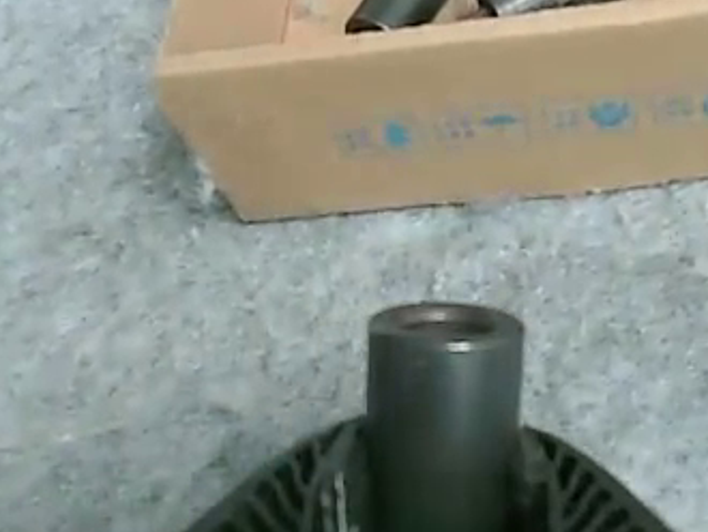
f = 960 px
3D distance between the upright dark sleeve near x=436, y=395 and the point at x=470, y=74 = 3.7 in
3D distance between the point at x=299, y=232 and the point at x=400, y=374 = 5.0 in
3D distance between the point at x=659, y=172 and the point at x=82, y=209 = 5.7 in
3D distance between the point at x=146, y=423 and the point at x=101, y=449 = 0.4 in
